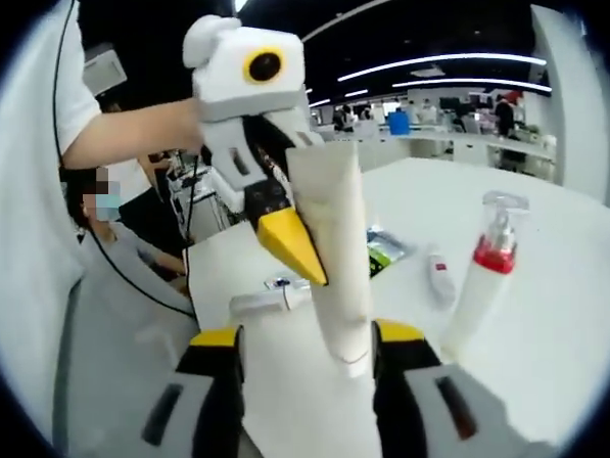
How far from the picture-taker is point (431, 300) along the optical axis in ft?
0.768

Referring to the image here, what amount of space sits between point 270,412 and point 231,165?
0.724ft

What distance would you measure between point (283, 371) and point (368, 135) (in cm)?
319.9

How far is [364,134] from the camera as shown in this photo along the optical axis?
2.863 metres

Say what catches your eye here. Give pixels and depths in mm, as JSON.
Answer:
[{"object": "tube", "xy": [334, 262], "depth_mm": 110}, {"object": "pump bottle", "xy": [478, 283], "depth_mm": 118}]

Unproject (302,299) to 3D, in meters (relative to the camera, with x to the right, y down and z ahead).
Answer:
(-0.003, 0.097, 0.287)

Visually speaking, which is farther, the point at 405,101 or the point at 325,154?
the point at 405,101

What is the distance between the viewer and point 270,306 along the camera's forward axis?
0.273 m

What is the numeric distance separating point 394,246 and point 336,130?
375.4 cm

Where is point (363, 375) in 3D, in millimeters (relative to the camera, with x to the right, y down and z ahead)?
(58, 147, 173)

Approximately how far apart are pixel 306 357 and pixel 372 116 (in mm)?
5531

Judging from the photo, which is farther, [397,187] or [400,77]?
[400,77]

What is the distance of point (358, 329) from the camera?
0.423 feet

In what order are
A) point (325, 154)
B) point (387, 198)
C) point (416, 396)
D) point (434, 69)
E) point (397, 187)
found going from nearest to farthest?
point (416, 396) < point (325, 154) < point (387, 198) < point (397, 187) < point (434, 69)

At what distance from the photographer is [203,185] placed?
0.697 m

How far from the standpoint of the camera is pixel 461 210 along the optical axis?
0.422 metres

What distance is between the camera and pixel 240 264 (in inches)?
16.52

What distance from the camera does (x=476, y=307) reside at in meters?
0.123
